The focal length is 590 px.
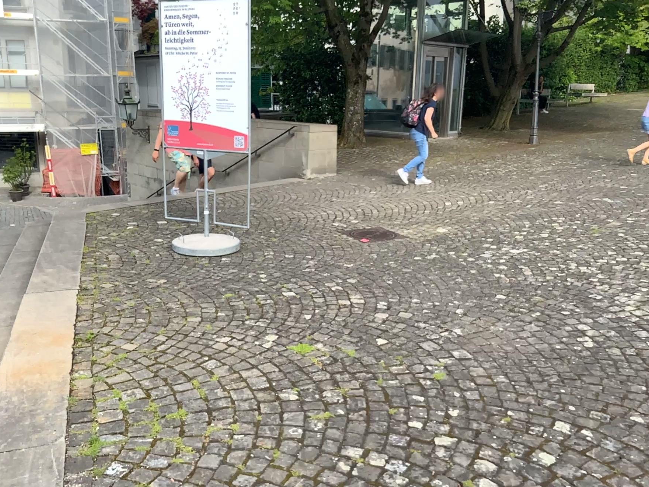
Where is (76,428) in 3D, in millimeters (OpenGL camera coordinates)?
(-1064, -792, -2523)

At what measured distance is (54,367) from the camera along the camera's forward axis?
310 cm

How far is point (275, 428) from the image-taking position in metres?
2.58

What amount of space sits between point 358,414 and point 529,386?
36.9 inches

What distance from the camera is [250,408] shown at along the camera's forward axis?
108 inches

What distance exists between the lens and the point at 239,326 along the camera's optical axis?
12.1 feet

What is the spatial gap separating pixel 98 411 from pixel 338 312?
177cm

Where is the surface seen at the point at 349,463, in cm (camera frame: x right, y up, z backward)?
(10, -87, -233)

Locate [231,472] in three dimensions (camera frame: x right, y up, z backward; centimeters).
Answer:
(-36, -88, -225)

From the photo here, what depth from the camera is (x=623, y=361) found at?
3299 millimetres

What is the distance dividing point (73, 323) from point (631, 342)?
3.41 m

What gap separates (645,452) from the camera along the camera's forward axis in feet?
8.06

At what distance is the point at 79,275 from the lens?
474cm

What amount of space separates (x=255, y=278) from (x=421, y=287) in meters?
1.30

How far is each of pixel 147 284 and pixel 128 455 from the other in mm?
2300

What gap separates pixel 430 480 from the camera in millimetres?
2248

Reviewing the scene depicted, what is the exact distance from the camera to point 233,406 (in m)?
2.75

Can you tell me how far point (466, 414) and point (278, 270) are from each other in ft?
8.10
